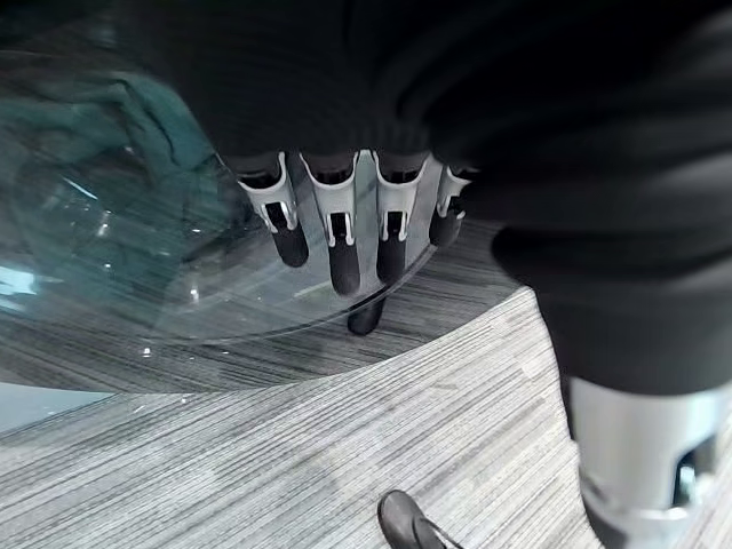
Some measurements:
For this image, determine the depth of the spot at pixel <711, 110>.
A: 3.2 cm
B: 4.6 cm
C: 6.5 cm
C

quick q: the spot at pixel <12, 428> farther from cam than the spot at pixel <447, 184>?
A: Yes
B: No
A

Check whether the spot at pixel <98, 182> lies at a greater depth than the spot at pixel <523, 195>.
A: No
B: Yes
B

